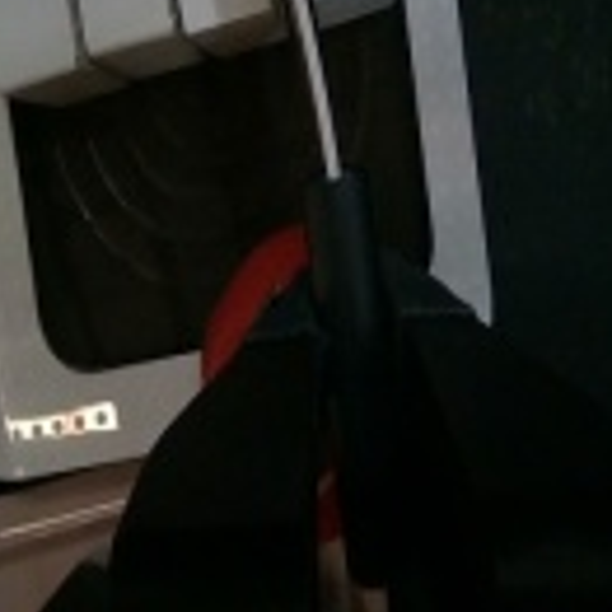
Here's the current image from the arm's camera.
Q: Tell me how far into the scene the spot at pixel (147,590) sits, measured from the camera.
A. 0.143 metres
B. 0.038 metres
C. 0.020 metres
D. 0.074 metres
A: D
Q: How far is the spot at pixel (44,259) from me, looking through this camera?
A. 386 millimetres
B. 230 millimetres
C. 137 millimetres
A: B
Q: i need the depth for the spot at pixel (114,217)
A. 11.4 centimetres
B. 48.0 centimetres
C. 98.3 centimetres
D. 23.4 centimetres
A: D
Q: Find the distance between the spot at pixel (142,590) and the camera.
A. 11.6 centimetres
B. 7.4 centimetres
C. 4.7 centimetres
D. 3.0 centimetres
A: B
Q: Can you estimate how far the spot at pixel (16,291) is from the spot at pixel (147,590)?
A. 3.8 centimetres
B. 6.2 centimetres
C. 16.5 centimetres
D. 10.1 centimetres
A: C
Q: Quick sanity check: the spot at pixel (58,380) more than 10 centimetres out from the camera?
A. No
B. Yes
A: B
